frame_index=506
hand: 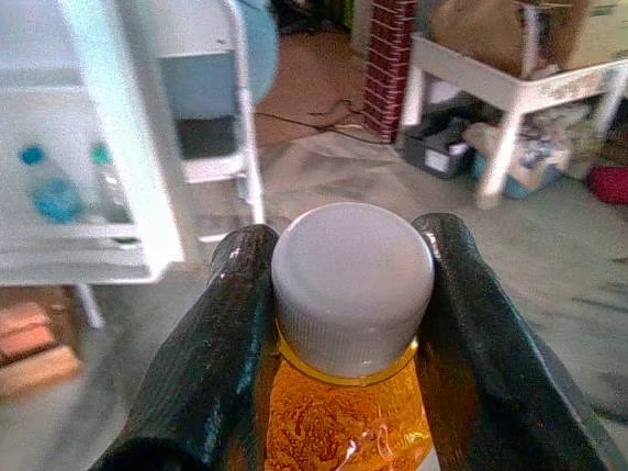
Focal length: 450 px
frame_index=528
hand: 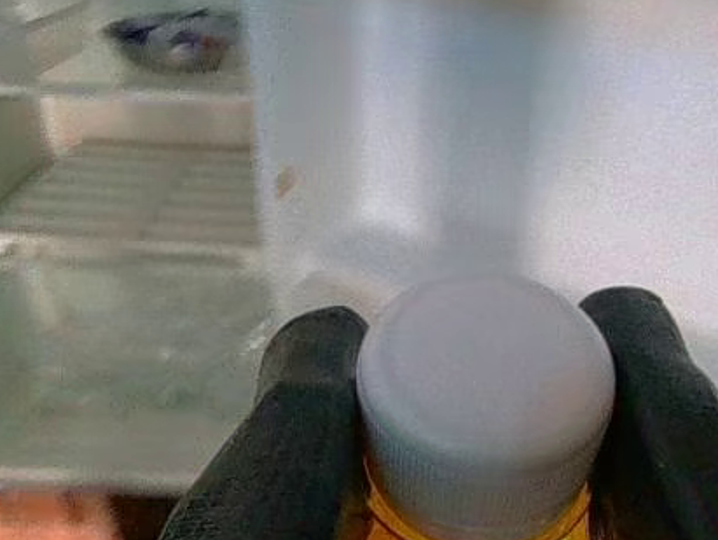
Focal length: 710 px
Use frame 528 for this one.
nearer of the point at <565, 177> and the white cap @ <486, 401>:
the white cap @ <486, 401>
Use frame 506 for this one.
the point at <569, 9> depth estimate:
1.082 metres
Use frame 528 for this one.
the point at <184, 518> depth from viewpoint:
0.063 metres
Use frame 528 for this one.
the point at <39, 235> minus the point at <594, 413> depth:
0.657 metres
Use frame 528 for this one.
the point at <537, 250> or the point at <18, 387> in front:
the point at <537, 250>
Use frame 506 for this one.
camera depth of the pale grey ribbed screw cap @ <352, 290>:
0.072 metres
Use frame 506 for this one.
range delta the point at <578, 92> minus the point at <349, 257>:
1.139 metres
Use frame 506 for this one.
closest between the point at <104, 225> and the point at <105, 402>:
the point at <104, 225>
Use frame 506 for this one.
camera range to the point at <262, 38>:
0.816 metres
